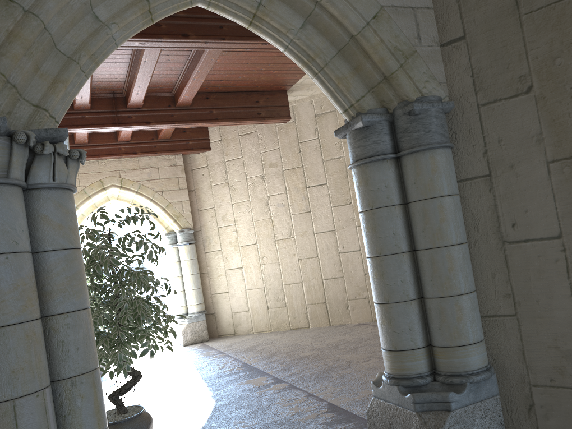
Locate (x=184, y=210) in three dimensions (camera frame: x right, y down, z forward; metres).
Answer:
(-1.57, -0.06, 7.73)

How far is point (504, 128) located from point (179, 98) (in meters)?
4.43

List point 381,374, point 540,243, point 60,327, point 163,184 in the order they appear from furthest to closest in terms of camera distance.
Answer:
point 163,184 > point 381,374 > point 540,243 > point 60,327

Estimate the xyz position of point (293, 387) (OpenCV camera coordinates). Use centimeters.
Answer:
(6, 148, 418)

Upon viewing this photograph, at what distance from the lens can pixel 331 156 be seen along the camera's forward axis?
7.17m

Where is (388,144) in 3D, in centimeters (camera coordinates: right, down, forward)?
(50, -34, 243)

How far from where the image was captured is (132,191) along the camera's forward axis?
7.46m

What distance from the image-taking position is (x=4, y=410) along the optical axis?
1.53 meters

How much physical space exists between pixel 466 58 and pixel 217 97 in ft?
14.6

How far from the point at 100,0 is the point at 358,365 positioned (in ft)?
12.2

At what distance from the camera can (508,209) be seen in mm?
2351

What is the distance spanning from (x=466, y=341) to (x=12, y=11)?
2250 millimetres

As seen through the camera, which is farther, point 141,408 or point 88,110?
point 88,110

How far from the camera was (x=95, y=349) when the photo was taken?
189 cm

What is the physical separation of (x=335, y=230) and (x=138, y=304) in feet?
14.7

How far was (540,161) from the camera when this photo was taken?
226 centimetres

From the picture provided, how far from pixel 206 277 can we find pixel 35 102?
6197mm

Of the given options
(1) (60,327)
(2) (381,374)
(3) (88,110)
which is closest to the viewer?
(1) (60,327)

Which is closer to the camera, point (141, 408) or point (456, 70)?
point (456, 70)

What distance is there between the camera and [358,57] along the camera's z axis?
237 centimetres

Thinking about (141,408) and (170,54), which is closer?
(141,408)

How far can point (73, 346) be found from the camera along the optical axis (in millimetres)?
1787

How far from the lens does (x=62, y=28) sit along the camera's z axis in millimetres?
1887
